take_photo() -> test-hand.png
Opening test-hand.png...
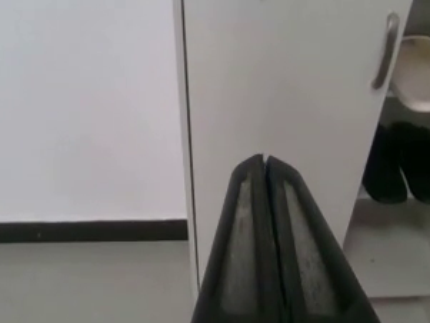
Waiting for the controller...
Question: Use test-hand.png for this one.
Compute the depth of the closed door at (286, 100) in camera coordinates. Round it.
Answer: roughly 59cm

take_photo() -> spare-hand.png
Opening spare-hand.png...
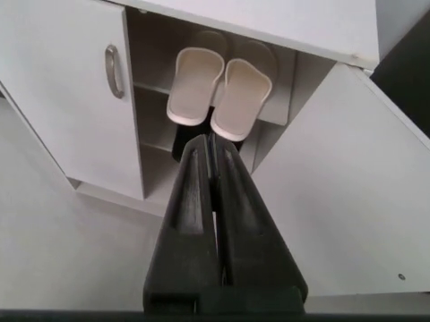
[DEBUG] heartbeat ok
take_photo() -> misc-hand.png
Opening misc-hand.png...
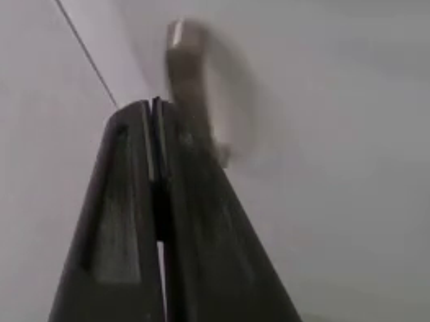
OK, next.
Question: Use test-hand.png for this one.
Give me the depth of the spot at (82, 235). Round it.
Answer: roughly 118cm

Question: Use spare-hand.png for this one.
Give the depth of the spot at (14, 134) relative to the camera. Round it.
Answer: roughly 111cm

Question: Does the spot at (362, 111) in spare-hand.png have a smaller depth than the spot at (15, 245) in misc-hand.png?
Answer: yes

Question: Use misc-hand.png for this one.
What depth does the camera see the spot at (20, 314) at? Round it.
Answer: roughly 90cm

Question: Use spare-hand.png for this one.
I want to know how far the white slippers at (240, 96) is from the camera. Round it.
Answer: roughly 57cm

